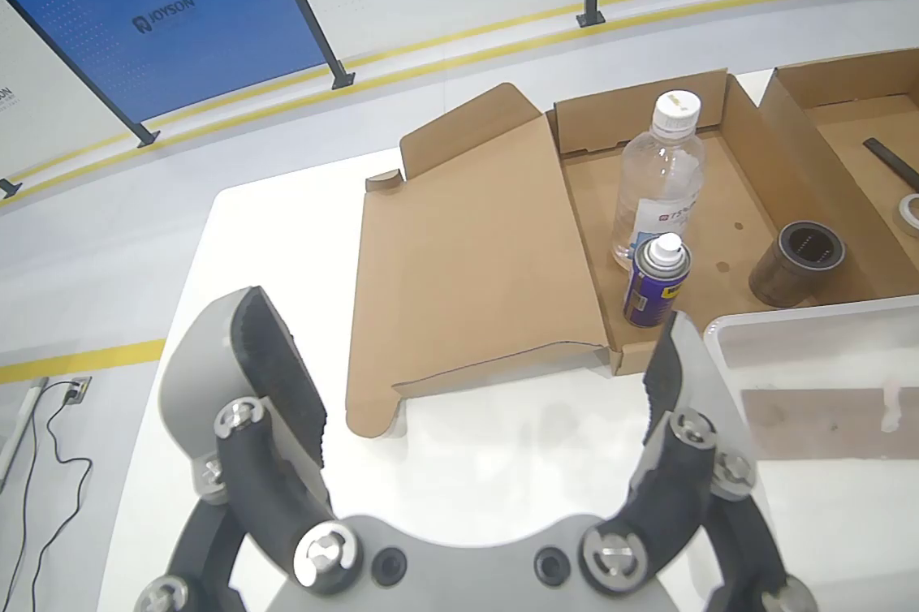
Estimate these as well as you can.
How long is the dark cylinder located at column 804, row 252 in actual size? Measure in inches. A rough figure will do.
Approximately 3in.
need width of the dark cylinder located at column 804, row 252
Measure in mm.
Approximately 53mm.
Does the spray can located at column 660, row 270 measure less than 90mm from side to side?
Yes.
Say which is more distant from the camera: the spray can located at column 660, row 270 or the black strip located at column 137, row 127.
The black strip.
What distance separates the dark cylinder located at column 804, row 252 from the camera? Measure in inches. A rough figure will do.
Approximately 13in.
